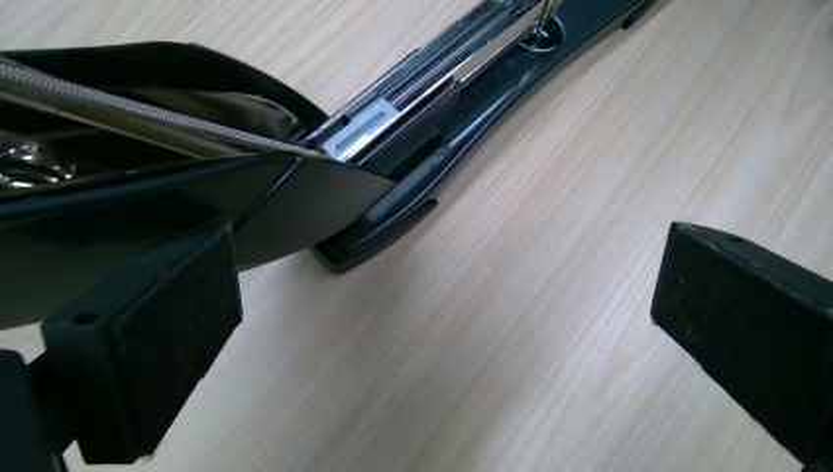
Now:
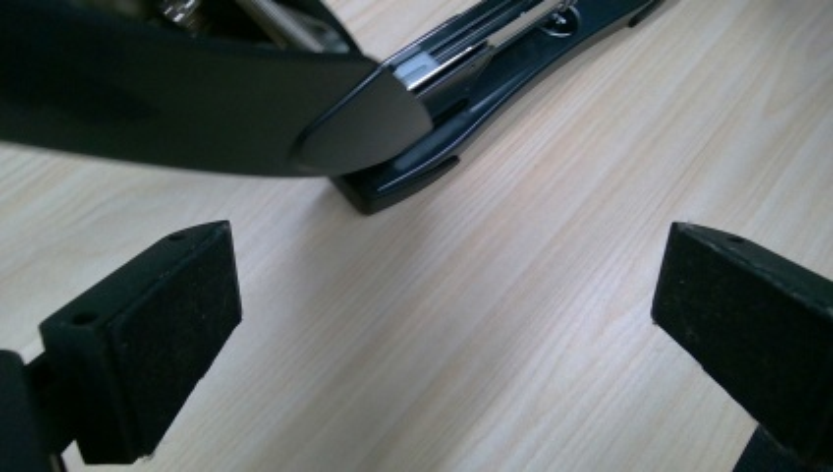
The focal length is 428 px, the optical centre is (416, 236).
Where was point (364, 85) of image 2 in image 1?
[282, 181]
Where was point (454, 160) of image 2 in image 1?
[432, 204]
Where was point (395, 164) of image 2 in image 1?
[367, 215]
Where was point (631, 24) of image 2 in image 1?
[625, 26]
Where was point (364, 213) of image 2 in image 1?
[335, 272]
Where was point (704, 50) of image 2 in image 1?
[710, 47]
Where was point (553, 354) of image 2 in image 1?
[550, 419]
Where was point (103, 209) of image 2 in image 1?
hidden
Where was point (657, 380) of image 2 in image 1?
[670, 442]
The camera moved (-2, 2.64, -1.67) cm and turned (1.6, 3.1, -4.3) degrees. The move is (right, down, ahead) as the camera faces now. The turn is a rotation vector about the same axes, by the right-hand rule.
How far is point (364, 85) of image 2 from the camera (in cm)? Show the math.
Match in image 1: (282, 181)
Lens distortion: small
With the camera's turn undone = (282, 181) rotated by (-1.6, -3.1, 4.3) degrees = (261, 181)
Shift in x = 261 - 364 = -103 px
Pixels from centre = 261 - 416 = -155 px
Depth = (focal length * move right - pixels from centre * move ahead) / shift = (428 * (-2) - (-155) * (-1.67)) / (-103) = (-856 - 258.85) / (-103) = -1114.85 / (-103) = 10.8 cm
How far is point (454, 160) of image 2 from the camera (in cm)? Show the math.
Match in image 1: (432, 204)
Lens distortion: small
With the camera's turn undone = (432, 204) rotated by (-1.6, -3.1, 4.3) degrees = (411, 216)
Shift in y = 216 - 160 = 56 px
Pixels from centre = 216 - 236 = -20 px
Depth = (focal length * move down - pixels from centre * move ahead) / shift = (428 * 2.64 - (-20) * (-1.67)) / 56 = (1129.92 - 33.4) / 56 = 1096.52 / 56 = 19.6 cm
